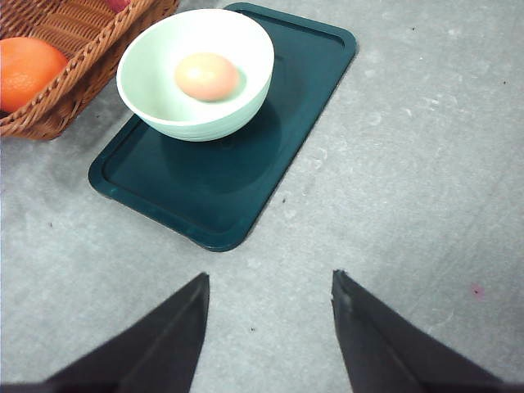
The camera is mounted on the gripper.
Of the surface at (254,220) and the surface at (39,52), the surface at (39,52) is higher.
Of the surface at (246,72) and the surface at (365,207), the surface at (365,207) is lower.
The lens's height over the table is 11 in.
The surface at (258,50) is 2 in above the table.
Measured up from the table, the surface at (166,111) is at 1 in.
